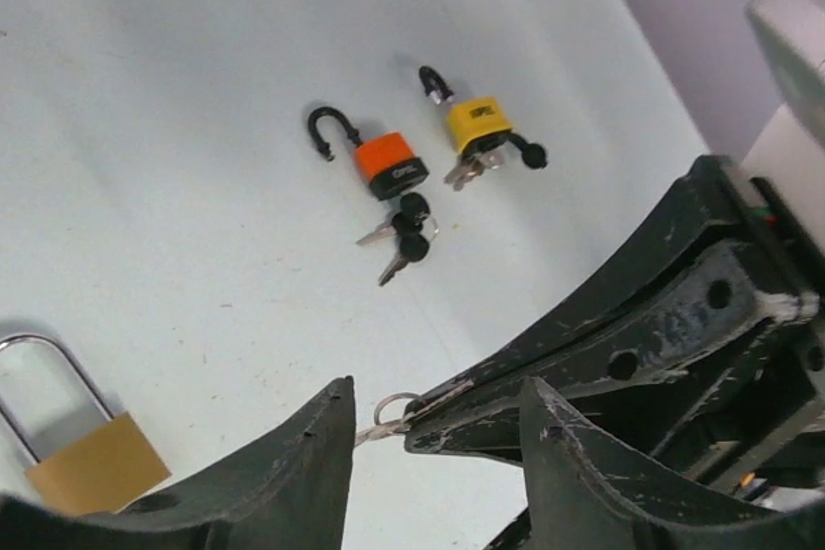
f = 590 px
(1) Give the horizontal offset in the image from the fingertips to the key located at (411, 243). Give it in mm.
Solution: 22 millimetres left
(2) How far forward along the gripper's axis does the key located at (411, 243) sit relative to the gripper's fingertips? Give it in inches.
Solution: Around 10.0 inches
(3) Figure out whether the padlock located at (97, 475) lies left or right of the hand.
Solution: Left
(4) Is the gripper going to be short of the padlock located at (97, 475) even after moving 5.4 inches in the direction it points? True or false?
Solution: False
